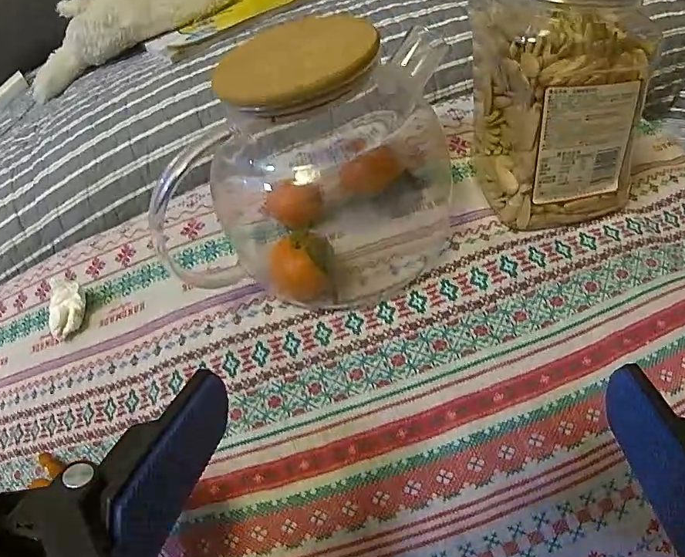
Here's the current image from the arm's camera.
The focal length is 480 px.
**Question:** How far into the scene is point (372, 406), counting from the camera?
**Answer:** 22.3 cm

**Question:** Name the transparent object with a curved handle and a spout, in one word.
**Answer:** Teapot

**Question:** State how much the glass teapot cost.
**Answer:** Can't tell from the photo.

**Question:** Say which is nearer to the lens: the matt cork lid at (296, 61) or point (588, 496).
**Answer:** Point (588, 496)

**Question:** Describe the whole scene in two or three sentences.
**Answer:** A clear glass teapot with a round wooden lid holds some small orange fruits, next to a clear jar of pale, dry pieces with a white label. They rest on a colourful patterned cloth, with a grey and white striped fabric and a fluffy white object behind. Two dark blue gripper fingers reach in from the bottom of the view.

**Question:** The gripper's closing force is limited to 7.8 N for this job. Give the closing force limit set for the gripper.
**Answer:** 7.8 N

